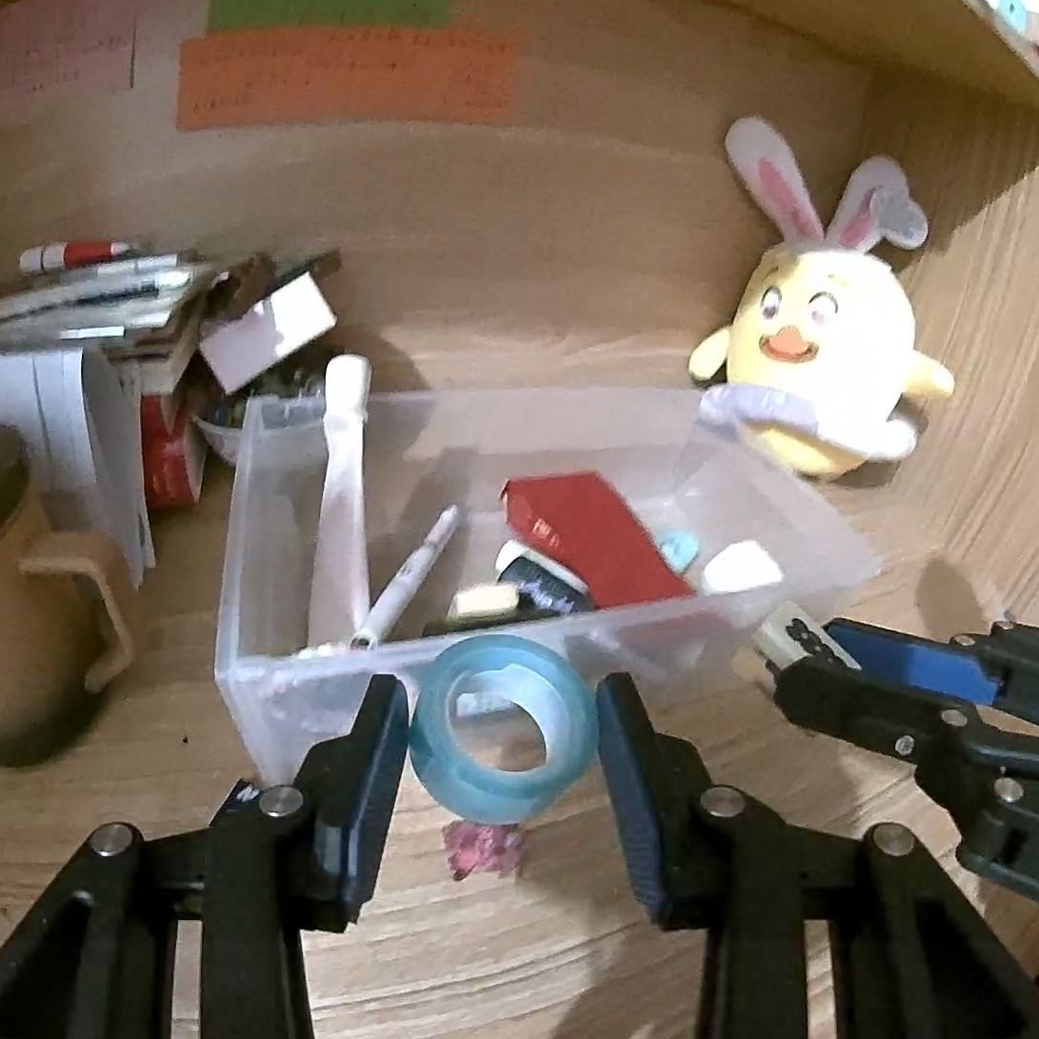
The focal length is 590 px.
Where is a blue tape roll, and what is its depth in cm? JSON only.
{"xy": [495, 665], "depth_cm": 12.8}
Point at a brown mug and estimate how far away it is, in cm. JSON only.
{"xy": [9, 660], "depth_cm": 14.7}
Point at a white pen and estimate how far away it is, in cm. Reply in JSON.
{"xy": [410, 574], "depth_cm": 24.8}
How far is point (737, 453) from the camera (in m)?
0.308
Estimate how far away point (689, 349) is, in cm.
46.7
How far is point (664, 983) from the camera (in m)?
0.153
